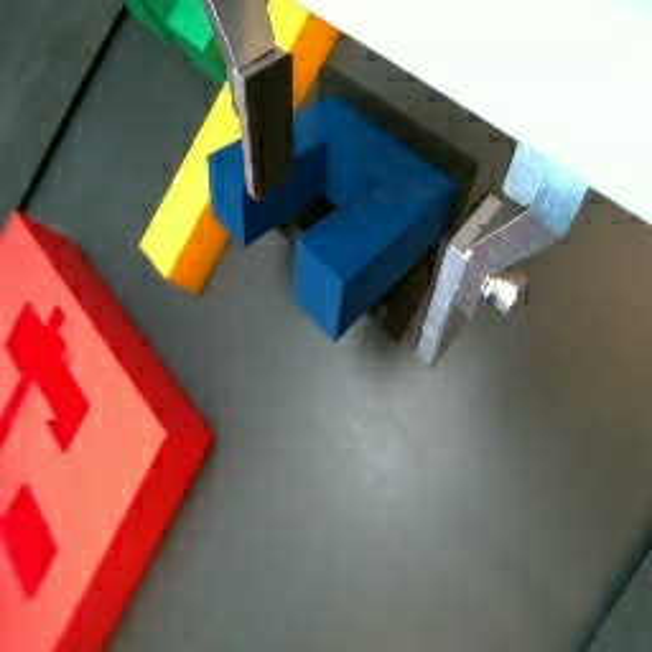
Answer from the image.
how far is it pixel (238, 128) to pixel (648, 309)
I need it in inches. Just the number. 10.5
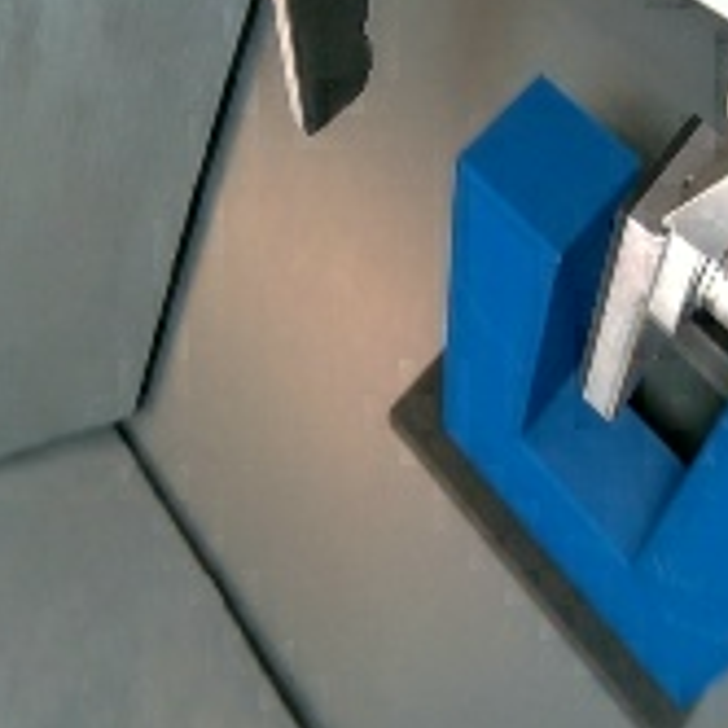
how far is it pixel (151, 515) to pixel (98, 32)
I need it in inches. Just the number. 7.3
